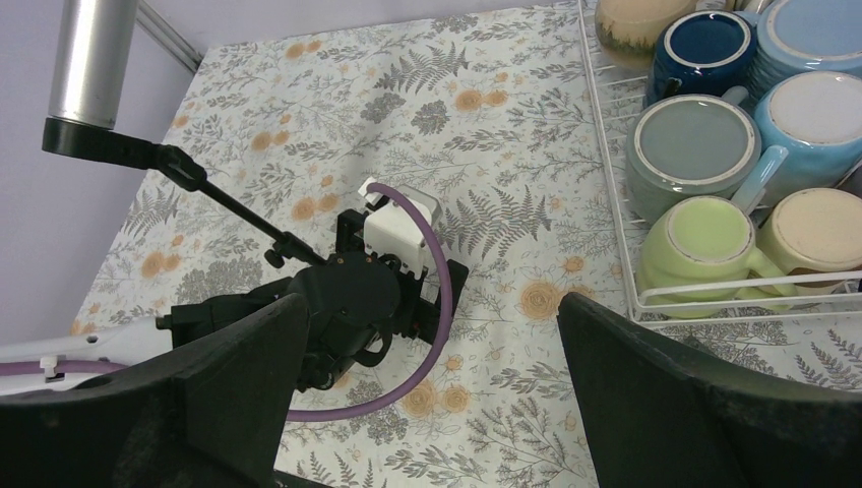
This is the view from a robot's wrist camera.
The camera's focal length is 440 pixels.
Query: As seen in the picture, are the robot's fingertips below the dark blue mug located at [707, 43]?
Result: yes
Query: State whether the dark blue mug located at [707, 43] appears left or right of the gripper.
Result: right
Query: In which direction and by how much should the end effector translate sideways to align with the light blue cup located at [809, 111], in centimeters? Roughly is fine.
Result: right: 30 centimeters
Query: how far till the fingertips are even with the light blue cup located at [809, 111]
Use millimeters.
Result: 224 millimeters
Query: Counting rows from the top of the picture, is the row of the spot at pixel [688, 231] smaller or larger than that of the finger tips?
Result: smaller
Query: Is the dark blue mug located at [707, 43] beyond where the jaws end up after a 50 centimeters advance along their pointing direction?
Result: no
